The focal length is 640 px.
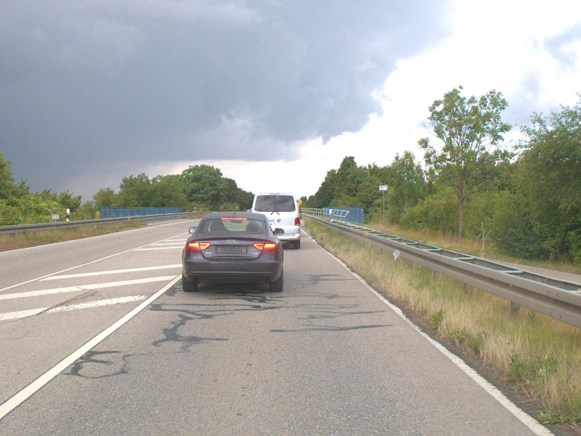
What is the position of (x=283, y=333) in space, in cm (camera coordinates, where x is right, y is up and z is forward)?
(-8, -133, 779)

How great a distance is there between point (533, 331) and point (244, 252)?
5437mm

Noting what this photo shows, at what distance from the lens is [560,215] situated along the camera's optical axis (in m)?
18.9

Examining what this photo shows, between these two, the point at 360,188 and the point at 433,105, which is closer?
the point at 433,105

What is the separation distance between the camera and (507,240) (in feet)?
65.3

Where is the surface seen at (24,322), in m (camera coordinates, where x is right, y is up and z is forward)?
(-3.50, -1.30, 8.51)

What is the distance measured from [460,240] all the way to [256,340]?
20080mm

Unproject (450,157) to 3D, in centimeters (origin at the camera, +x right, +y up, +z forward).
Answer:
(671, 242, 2700)

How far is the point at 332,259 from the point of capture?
18.4 metres

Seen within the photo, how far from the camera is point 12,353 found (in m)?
6.69

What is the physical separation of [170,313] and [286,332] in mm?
2208

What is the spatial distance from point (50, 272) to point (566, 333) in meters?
11.8

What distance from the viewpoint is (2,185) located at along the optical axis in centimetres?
3527

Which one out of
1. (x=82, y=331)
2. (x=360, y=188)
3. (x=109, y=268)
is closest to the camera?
(x=82, y=331)

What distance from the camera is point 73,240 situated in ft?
93.7

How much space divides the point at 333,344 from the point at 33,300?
565cm

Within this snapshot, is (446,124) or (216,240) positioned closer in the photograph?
(216,240)

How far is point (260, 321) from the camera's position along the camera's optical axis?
862 cm

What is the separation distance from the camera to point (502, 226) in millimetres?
20008

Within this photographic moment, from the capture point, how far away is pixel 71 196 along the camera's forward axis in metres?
42.3

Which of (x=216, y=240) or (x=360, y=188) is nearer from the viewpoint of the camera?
(x=216, y=240)

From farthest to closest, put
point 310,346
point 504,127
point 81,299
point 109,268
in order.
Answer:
point 504,127, point 109,268, point 81,299, point 310,346

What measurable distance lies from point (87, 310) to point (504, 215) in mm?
14193
